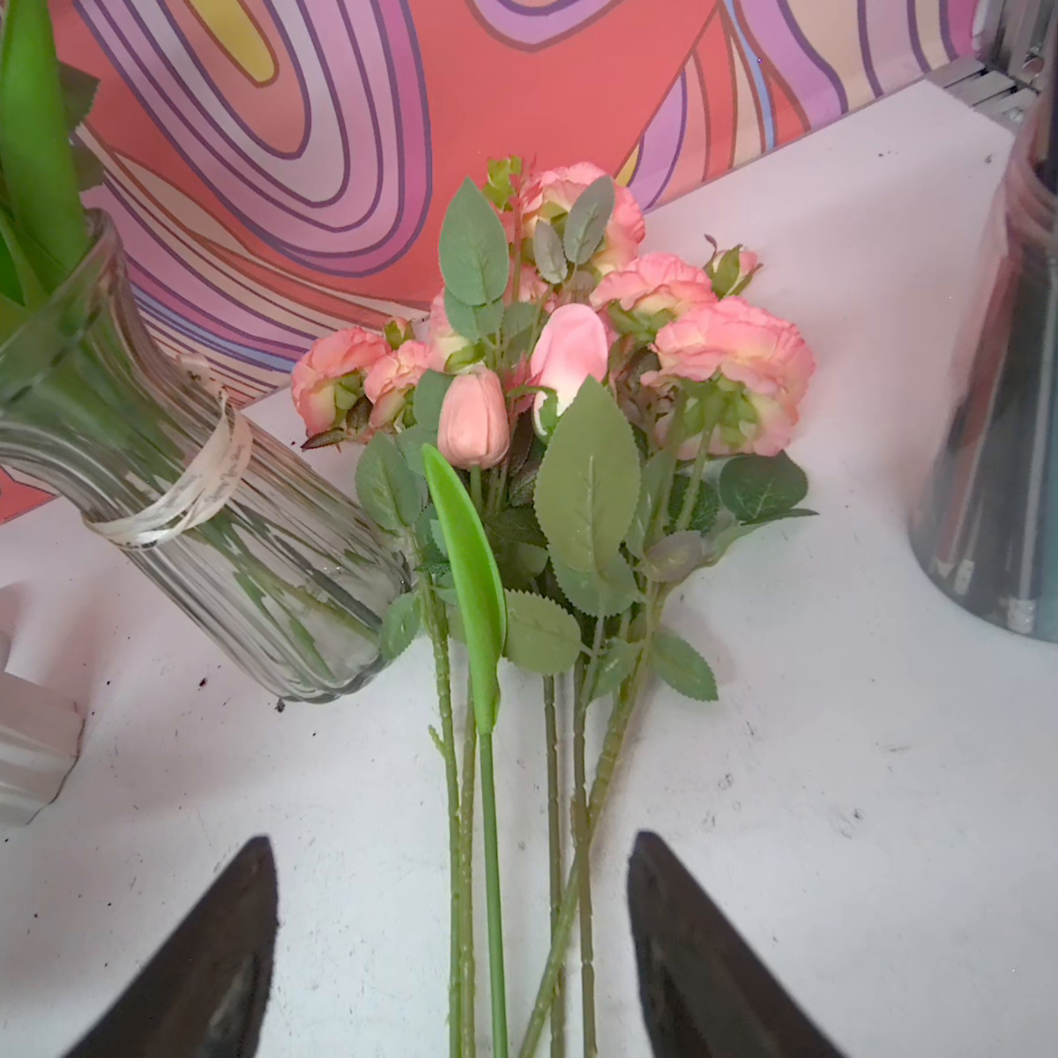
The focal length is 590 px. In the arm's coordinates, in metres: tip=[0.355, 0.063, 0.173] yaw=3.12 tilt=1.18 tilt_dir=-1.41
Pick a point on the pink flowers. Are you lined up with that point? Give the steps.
Pink flowers: pixel (555, 367)
Going straight down, the gripper lands at: (638, 961)
Error right in the image ≈ 0.013 m, after correcting for the viewing angle (in raw pixels, the point is left of the landing spot)
Error up in the image ≈ 0.214 m
Image right, in the arm's axes = (cos(yaw), sin(yaw)) = (cos(3.12), sin(3.12)) = (-1.000, 0.022)
Image up, in the arm's axes = (-sin(yaw), cos(yaw)) = (-0.022, -1.000)
Move = error right × image right + error up × image up = 0.013 × (-1.000, 0.022) + 0.214 × (-0.022, -1.000) = (-0.018, -0.214) m
Goal = tip + move = (0.355, 0.063) + (-0.018, -0.214) = (0.337, -0.151) m
Length of the move = √((-0.018)² + (-0.214)²) = 0.215 m
Lined up (within 0.02 m)? 0.215 ≥ 0.02, so no
